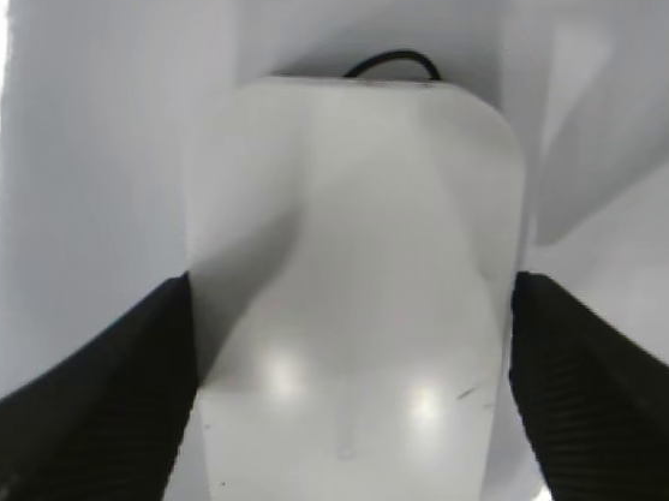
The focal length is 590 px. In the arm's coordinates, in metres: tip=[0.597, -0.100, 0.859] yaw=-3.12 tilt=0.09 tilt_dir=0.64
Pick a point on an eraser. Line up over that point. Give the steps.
Eraser: pixel (357, 284)
Going straight down, the gripper lands at: (353, 314)
Gap right in the picture: about 0.001 m
Gap up in the picture: about 0.012 m
Picture right, in the arm's axes = (cos(yaw), sin(yaw)) = (cos(-3.12), sin(-3.12)) = (-1.000, -0.022)
Picture up, in the arm's axes = (-sin(yaw), cos(yaw)) = (0.022, -1.000)
Move = gap right * picture right + gap up * picture up = 0.001 * (-1.000, -0.022) + 0.012 * (0.022, -1.000) = (-0.001, -0.012) m
Goal = tip + move = (0.597, -0.100) + (-0.001, -0.012) = (0.596, -0.112) m
Distance to move = sqrt((-0.001)^2 + (-0.012)^2) = 0.012 m
Lined up to begin with (within 0.02 m)? 0.012 < 0.02, so yes
